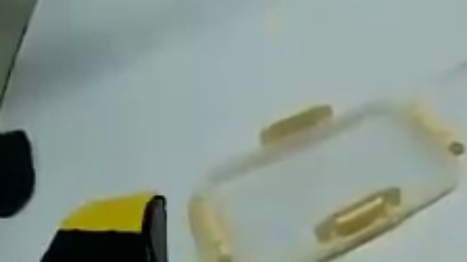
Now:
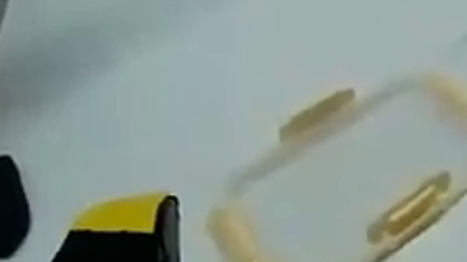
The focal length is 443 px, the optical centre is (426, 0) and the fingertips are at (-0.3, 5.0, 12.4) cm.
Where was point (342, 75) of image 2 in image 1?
[328, 92]
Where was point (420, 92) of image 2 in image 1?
[393, 117]
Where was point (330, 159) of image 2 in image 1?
[301, 166]
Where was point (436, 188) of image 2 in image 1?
[385, 200]
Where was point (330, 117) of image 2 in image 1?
[308, 129]
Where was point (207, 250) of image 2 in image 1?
[184, 234]
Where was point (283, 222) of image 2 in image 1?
[249, 214]
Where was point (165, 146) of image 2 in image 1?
[165, 140]
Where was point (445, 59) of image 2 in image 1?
[424, 87]
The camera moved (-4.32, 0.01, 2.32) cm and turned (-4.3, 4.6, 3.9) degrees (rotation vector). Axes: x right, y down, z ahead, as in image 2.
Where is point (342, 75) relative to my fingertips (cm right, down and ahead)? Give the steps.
Same point in image 1: (328, 92)
Lens distortion: small
Without the rotation = (328, 92) rotated by (4.3, -4.6, -3.9) degrees = (297, 67)
Shift in x = 297 − 342 = -45 px
Pixels from centre = 297 − 426 = -129 px
Depth = (focal length × move right − pixels from centre × move ahead) ÷ shift = (443 × (-4.32) − (-129) × 2.32) ÷ (-45) = (-1913.76 − (-299.28)) ÷ (-45) = -1614.48 ÷ (-45) = 35.9 cm
Right of the camera ≈ -6.9 cm
Down from the camera ≈ 6.2 cm
Offset = (right, down, depth) − fingertips = (-6.9, 6.2, 35.9) − (-0.3, 5.0, 12.4) = (-6.6, 1.2, 23.5) cm
Is that point where the fingertips would close? no
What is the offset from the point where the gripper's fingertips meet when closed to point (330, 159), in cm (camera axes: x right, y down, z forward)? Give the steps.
Same point in image 1: (301, 166)
Lens distortion: large, but it mostly cancels out here
Without the rotation = (301, 166) rotated by (4.3, -4.6, -3.9) degrees = (276, 142)
Shift in x = 276 − 330 = -54 px
Pixels from centre = 276 − 426 = -150 px
Depth = (focal length × move right − pixels from centre × move ahead) ÷ shift = (443 × (-4.32) − (-150) × 2.32) ÷ (-54) = (-1913.76 − (-348)) ÷ (-54) = -1565.76 ÷ (-54) = 29.0 cm
Right of the camera ≈ -6.7 cm
Down from the camera ≈ 11.0 cm
Offset = (right, down, depth) − fingertips = (-6.7, 11.0, 29.0) − (-0.3, 5.0, 12.4) = (-6.4, 6.0, 16.6) cm
Is that point where the fingertips would close? no
